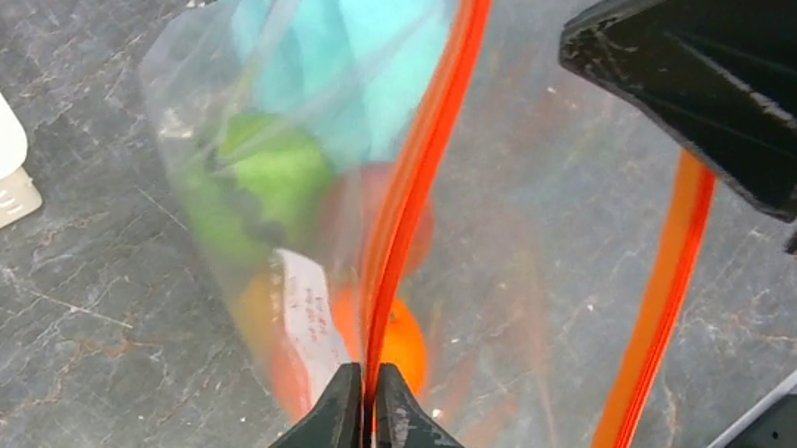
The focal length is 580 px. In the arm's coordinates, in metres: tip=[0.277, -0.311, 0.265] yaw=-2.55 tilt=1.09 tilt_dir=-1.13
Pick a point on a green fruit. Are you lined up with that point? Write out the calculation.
Green fruit: pixel (254, 190)
Going straight down, the gripper lands at: (269, 399)
Error right in the picture ≈ -0.014 m
Error up in the picture ≈ 0.138 m
Picture right, in the arm's axes = (cos(yaw), sin(yaw)) = (cos(-2.55), sin(-2.55)) = (-0.830, -0.558)
Picture up, in the arm's axes = (-sin(yaw), cos(yaw)) = (0.558, -0.830)
Move = error right * picture right + error up * picture up = -0.014 * (-0.830, -0.558) + 0.138 * (0.558, -0.830) = (0.089, -0.107) m
New position = tip + move = (0.277, -0.311) + (0.089, -0.107) = (0.366, -0.418) m
Distance to move = sqrt(0.089^2 + (-0.107)^2) = 0.139 m
Lined up (within 0.02 m)? 0.139 >= 0.02, so no
